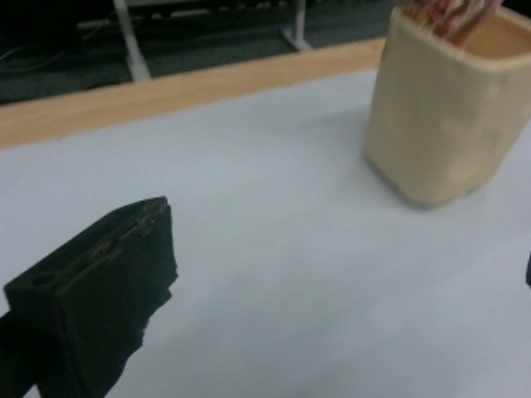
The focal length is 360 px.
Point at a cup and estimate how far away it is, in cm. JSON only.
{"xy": [463, 106], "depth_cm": 19.1}
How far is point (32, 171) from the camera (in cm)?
24.7
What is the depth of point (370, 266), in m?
0.220
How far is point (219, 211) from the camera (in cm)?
23.9
